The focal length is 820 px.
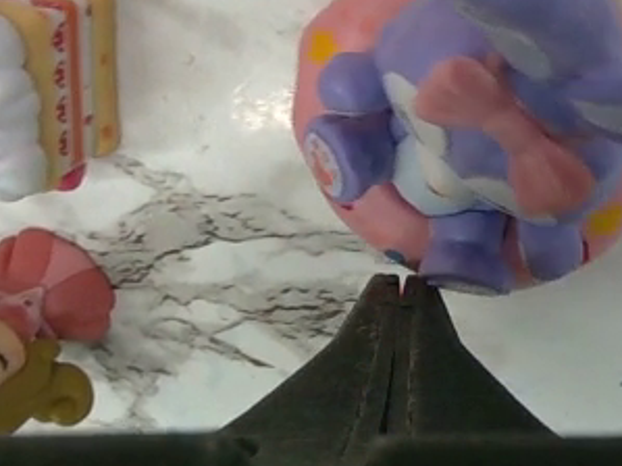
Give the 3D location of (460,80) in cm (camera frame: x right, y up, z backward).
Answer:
(2.0, 2.0, -10.7)

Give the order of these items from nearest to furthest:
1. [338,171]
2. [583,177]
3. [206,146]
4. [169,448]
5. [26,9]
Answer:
[169,448], [583,177], [338,171], [26,9], [206,146]

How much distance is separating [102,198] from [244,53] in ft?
0.183

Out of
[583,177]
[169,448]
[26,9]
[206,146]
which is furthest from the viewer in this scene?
[206,146]

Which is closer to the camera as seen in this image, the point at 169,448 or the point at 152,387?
the point at 169,448

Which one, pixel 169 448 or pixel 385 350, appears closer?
pixel 169 448

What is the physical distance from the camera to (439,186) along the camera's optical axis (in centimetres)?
12.2

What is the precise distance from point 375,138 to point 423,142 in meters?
0.013

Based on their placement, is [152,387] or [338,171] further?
[152,387]

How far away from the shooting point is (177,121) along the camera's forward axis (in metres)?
0.176

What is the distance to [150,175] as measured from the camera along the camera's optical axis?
0.186m

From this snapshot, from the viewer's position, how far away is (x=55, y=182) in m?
0.170

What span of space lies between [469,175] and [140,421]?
14.9 centimetres

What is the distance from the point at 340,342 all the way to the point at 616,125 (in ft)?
0.153

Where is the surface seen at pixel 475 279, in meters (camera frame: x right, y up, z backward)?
(0.026, -0.007, -0.129)

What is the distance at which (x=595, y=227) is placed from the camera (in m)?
0.125

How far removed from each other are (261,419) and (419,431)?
0.68 inches

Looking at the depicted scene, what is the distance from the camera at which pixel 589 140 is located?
0.106m

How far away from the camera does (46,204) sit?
0.671 feet

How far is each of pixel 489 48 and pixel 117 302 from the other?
0.132 metres

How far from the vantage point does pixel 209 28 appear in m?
0.161

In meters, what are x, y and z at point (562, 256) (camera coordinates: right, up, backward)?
(0.039, -0.004, -0.121)

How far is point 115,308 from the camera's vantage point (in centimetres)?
21.3
